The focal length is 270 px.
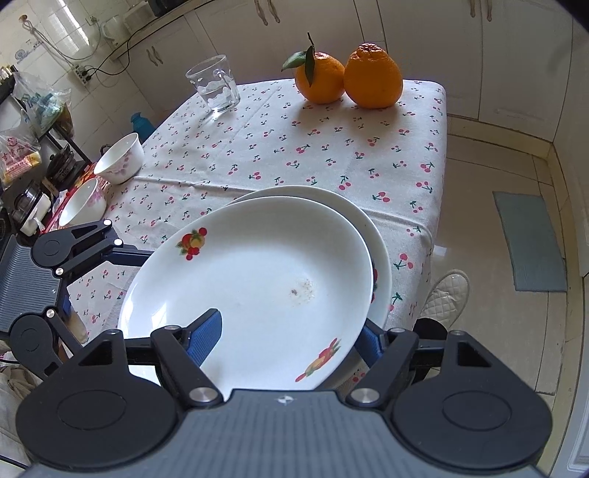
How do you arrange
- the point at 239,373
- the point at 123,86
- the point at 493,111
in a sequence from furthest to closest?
the point at 123,86, the point at 493,111, the point at 239,373

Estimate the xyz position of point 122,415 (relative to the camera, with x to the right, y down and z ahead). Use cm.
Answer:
(-3.6, 3.6, 4.4)

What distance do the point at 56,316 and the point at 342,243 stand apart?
20.9 cm

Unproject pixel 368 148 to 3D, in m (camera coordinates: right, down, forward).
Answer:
(0.093, -0.117, 0.283)

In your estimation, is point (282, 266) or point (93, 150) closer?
point (282, 266)

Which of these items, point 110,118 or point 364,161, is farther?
point 110,118

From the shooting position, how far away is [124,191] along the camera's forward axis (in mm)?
419

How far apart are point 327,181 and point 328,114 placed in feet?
0.45

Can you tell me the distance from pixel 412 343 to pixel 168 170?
422mm

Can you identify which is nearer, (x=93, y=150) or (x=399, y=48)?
(x=399, y=48)

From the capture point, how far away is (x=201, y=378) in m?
0.06

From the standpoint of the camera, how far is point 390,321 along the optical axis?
183 millimetres

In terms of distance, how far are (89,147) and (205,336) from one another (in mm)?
1897

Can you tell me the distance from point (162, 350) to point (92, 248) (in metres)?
0.18

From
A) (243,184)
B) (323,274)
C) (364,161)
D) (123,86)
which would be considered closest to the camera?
(323,274)

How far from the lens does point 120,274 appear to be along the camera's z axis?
0.30m

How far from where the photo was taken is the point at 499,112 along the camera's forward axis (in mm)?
722

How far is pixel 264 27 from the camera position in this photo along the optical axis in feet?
2.88

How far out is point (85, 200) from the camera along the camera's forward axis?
0.41 meters

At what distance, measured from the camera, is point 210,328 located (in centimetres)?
11.9

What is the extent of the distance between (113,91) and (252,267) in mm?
1954

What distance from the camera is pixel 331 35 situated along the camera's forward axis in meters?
0.81

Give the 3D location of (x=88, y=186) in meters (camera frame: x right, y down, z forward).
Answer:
(-0.368, -0.124, 0.404)
